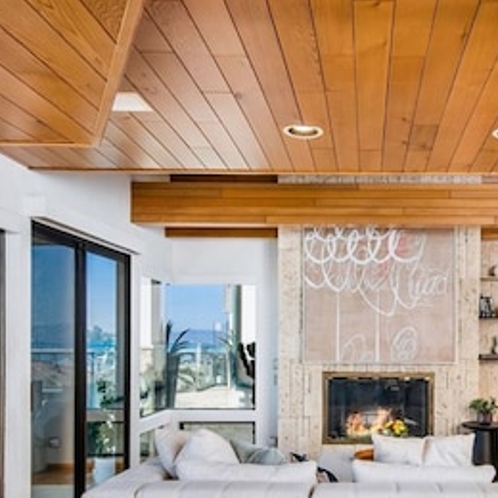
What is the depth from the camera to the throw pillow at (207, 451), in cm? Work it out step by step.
Opposite edges: (174, 467), (234, 448)
Actual size across the view ≈ 33.5 cm
Apparent size = √((234 - 174)² + (467 - 448)²) = 63 px
Focal length ≈ 690 px
Distance = focal length × actual size / apparent size = 690 × 33.5 / 63 = 366.9 cm
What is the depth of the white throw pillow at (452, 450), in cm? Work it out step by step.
Opposite edges: (423, 449), (473, 450)
Actual size across the view ≈ 26.6 cm
Apparent size = √((473 - 423)² + (450 - 449)²) = 50 px
Distance = focal length × actual size / apparent size = 690 × 26.6 / 50 = 367.1 cm
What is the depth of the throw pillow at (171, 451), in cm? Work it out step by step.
Opposite edges: (171, 427), (171, 477)
Actual size across the view ≈ 27.7 cm
Apparent size = 477 - 427 = 50 px
Distance = focal length × actual size / apparent size = 690 × 27.7 / 50 = 382.3 cm
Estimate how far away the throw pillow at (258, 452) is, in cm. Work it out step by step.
Opposite edges: (234, 450), (288, 460)
Actual size across the view ≈ 32.0 cm
Apparent size = √((288 - 234)² + (460 - 450)²) = 55 px
Distance = focal length × actual size / apparent size = 690 × 32.0 / 55 = 401.5 cm
